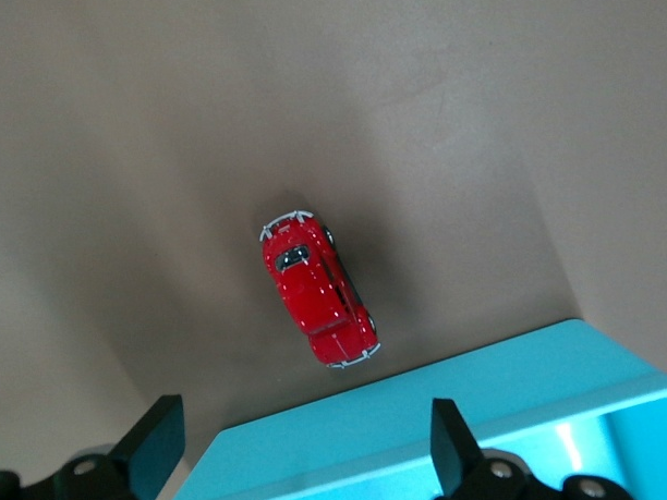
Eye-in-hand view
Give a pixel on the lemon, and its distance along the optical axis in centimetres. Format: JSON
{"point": null, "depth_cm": null}
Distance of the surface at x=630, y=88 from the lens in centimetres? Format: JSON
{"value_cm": 25.1}
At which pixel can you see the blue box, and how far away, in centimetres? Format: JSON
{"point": [398, 415], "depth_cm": 26.0}
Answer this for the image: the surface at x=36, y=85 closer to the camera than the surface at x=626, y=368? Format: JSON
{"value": false}
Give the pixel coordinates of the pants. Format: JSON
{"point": null}
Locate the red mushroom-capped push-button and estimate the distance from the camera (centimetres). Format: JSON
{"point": null, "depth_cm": null}
